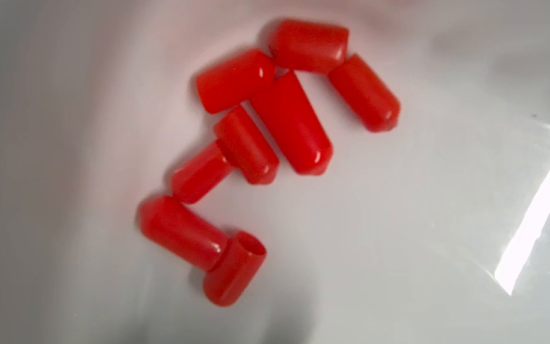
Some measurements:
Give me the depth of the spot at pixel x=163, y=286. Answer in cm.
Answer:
Close to 12.0 cm.
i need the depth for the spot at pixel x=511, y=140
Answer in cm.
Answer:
Looks like 10.1 cm.
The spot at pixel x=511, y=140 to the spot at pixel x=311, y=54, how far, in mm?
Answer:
Best guess: 55 mm.
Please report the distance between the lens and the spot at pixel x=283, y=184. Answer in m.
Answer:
Looks like 0.110 m.
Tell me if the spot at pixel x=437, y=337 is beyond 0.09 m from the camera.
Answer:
yes
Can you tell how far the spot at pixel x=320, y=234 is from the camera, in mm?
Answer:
Estimated at 112 mm.
